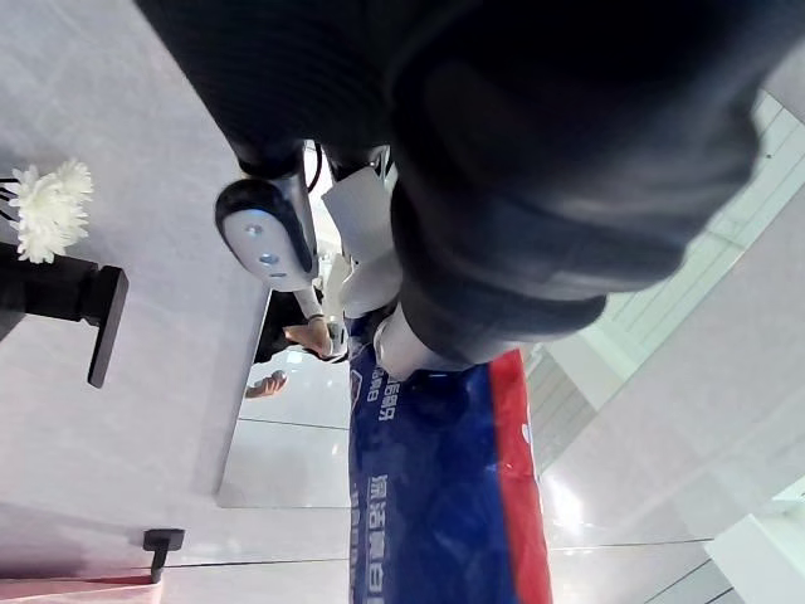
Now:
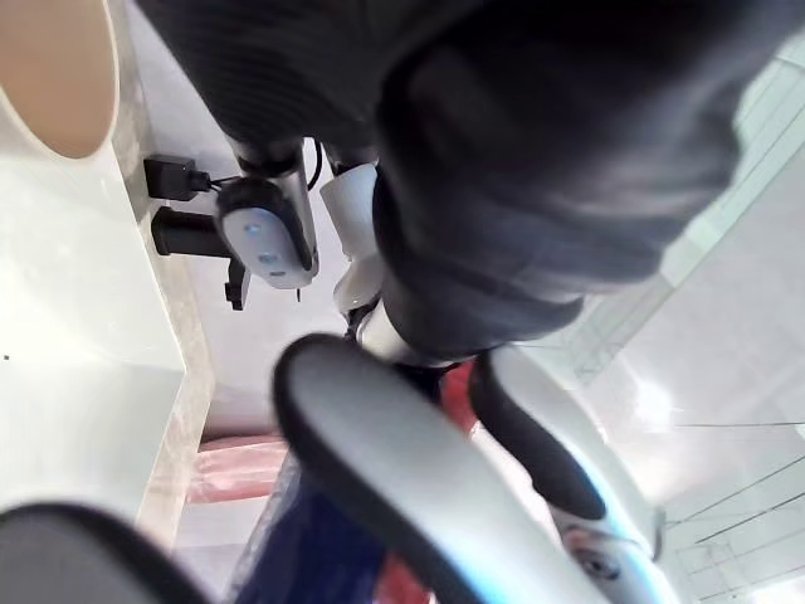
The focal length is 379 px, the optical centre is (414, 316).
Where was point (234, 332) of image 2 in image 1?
[9, 427]
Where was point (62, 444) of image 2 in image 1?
out of view
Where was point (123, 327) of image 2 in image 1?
out of view
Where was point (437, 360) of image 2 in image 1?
on the gripper
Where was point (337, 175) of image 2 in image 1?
on the gripper
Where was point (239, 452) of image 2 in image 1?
out of view
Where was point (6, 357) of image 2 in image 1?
out of view
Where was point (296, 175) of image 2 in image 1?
on the gripper
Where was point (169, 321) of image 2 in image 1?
out of view
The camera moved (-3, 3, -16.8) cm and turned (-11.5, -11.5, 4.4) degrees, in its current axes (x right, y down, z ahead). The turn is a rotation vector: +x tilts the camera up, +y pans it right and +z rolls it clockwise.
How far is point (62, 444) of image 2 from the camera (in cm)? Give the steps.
In image 1: out of view, so can't triangulate
Depth by eye ≈ 40.6 cm
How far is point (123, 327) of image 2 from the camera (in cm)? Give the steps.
In image 1: out of view, so can't triangulate
Depth by eye ≈ 49.7 cm
